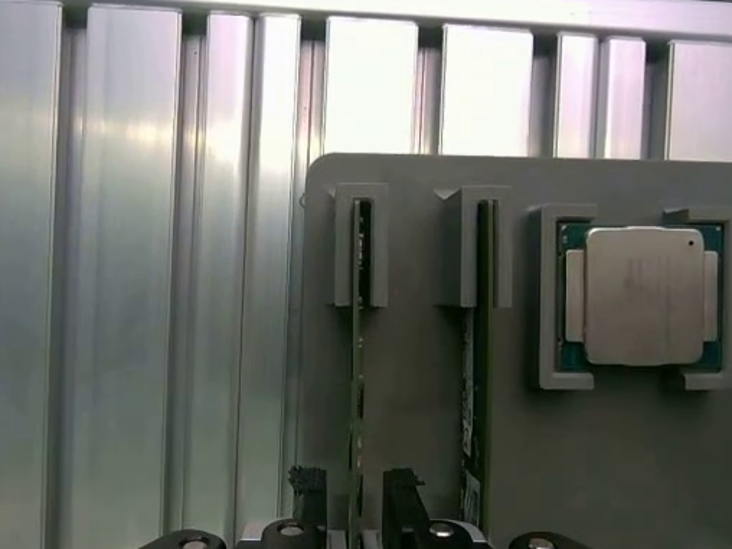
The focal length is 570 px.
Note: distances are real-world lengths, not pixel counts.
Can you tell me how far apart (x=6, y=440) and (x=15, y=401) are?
0.044 ft

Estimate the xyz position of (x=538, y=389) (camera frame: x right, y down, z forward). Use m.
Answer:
(0.057, 0.038, 0.189)

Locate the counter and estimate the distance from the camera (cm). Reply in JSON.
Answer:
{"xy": [87, 314], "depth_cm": 18.4}

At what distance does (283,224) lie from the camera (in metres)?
0.192

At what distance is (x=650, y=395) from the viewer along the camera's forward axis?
192mm

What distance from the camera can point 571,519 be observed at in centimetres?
18.8

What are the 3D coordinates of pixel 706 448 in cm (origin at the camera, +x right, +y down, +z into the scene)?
(11.5, 5.9, 19.4)

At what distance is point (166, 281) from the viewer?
0.187m

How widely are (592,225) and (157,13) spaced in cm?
15.8

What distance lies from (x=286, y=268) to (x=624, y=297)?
108 mm

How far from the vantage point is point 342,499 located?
0.594 ft

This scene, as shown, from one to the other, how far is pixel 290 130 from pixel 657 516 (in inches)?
7.10

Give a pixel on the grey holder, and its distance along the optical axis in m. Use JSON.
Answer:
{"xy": [417, 418], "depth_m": 0.185}

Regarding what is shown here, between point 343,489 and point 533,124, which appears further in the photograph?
point 533,124

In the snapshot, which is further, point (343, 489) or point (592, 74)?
point (592, 74)

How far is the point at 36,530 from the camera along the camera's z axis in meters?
0.178

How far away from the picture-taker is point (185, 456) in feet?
0.608

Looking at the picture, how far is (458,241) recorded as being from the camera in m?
0.169

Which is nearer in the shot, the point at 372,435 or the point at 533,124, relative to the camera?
the point at 372,435
